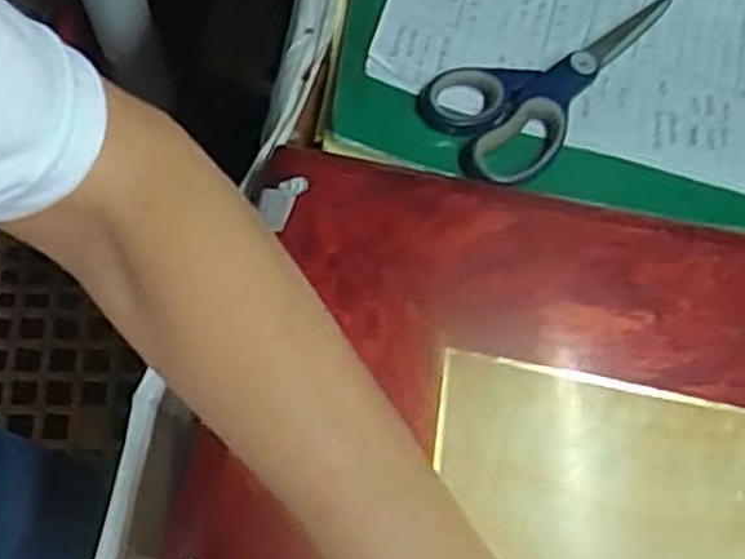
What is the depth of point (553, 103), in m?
0.513
